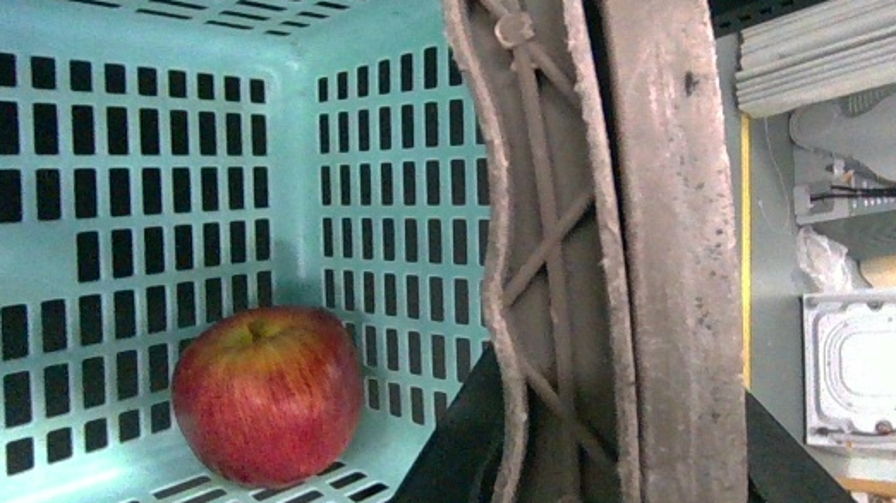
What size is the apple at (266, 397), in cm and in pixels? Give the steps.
Real span: about 7.9 cm
Edge pixels: (174, 397), (361, 397)
Apparent span = 361 - 174 = 187 px
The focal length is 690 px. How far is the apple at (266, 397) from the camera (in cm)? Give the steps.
Distance = focal length * real span / apparent span = 690 * 7.9 / 187 = 29.1 cm
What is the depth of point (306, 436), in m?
0.292
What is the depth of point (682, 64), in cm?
7.2
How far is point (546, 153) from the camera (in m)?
0.077
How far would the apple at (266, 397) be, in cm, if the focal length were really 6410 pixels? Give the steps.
Distance = focal length * real span / apparent span = 6410 * 7.9 / 187 = 270.8 cm
